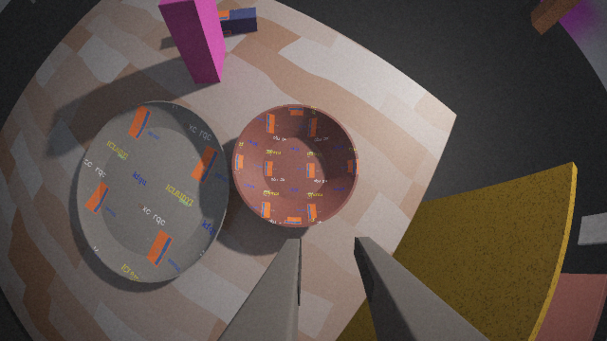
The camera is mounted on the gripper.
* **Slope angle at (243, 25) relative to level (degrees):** 90 degrees
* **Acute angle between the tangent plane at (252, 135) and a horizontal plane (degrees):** 45 degrees
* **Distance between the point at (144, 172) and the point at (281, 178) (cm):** 18.4 cm
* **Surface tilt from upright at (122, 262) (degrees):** 59 degrees
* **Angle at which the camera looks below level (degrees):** 76 degrees
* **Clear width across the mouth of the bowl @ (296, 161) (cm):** 13.6 cm
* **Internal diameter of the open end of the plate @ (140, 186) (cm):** 23.1 cm
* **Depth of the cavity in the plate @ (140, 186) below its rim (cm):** 2.0 cm
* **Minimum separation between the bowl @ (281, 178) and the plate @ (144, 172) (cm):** 1.5 cm
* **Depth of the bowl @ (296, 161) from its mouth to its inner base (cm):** 2.8 cm
